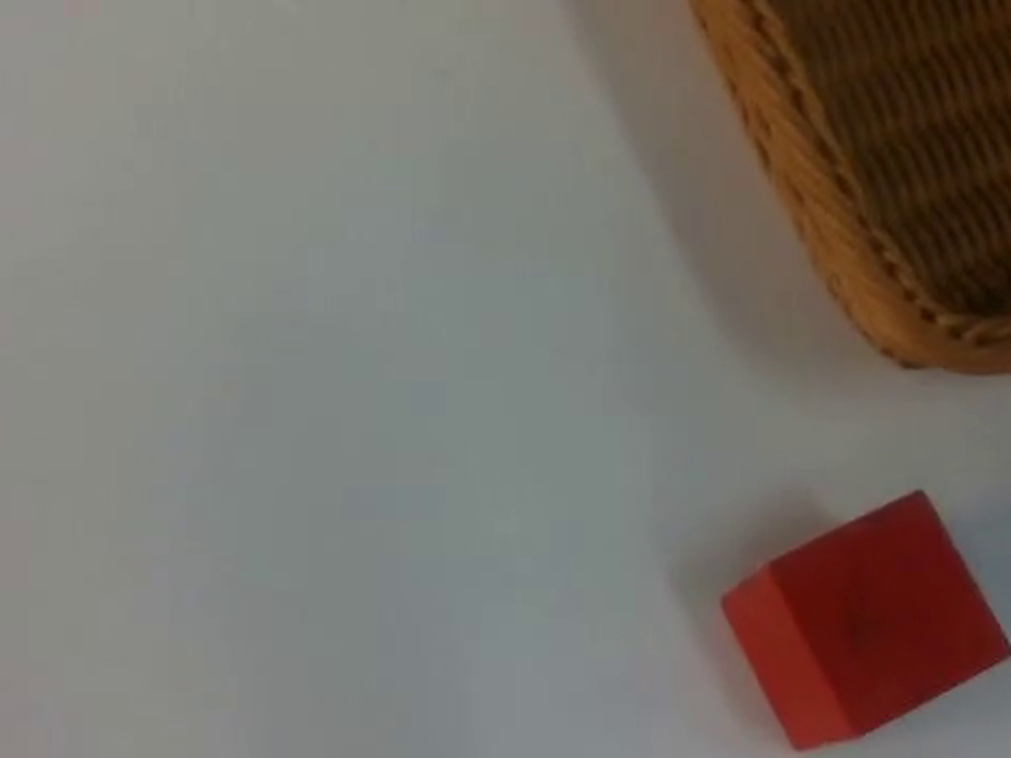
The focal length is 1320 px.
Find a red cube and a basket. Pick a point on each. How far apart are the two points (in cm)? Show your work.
Red cube: pixel (869, 618), depth ≈ 33.3 cm
Basket: pixel (1009, 174), depth ≈ 41.4 cm
Gap in the image plane ≈ 14.7 cm
Depth gap = 41.4 − 33.3 = 8.1 cm
Distance = √(gap in the image plane² + depth gap²) = √(14.7² + 8.1²) = 16.8 cm
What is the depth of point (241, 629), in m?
0.36
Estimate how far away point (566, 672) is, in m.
0.37
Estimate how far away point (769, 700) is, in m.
0.37
